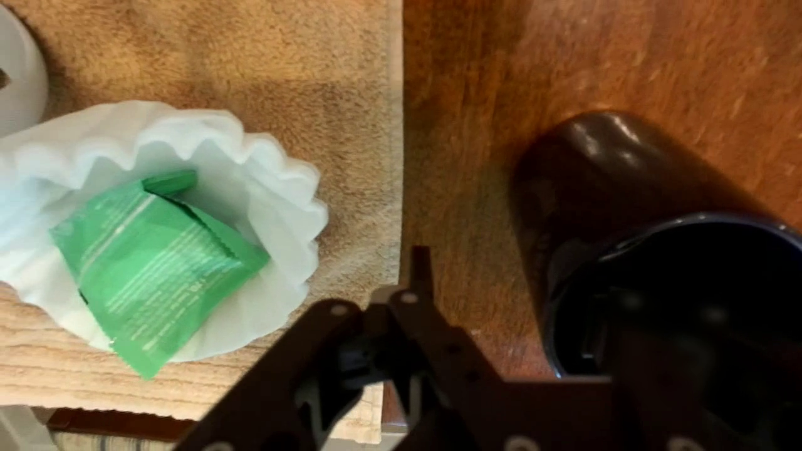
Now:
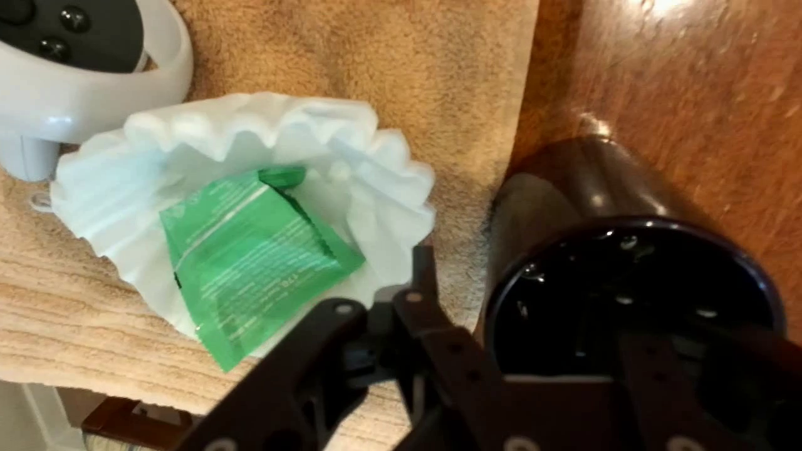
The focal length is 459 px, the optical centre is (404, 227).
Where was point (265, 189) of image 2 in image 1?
[153, 198]
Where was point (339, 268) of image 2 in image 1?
[246, 267]
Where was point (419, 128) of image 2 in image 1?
[303, 121]
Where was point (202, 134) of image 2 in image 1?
[50, 165]
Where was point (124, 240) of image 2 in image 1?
[18, 261]
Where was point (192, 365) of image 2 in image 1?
[125, 370]
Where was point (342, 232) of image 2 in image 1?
[245, 231]
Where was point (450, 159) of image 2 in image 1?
[340, 148]
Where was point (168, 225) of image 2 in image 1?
[60, 243]
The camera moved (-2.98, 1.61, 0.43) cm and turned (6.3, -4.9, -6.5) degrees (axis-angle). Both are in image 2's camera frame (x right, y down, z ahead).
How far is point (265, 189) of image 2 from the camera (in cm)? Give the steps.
Same point in image 1: (153, 198)
Lens distortion: small
Corrected for the turn = (153, 198) rotated by (-6.3, 4.9, 6.5) degrees = (204, 224)
Shift in x = 204 − 265 = -61 px
Pixels from centre = 204 − 404 = -200 px
Depth = (focal length × move right − pixels from centre × move ahead) ÷ shift = (459 × (-2.98) − (-200) × 0.43) ÷ (-61) = (-1367.82 − (-86)) ÷ (-61) = -1281.82 ÷ (-61) = 21.0 cm
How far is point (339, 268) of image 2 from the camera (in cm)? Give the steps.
Same point in image 1: (246, 267)
Lens distortion: small
Corrected for the turn = (246, 267) rotated by (-6.3, 4.9, 6.5) degrees = (281, 301)
Shift in x = 281 − 339 = -58 px
Pixels from centre = 281 − 404 = -123 px
Depth = (focal length × move right − pixels from centre × move ahead) ÷ shift = (459 × (-2.98) − (-123) × 0.43) ÷ (-58) = (-1367.82 − (-52.89)) ÷ (-58) = -1314.93 ÷ (-58) = 22.7 cm
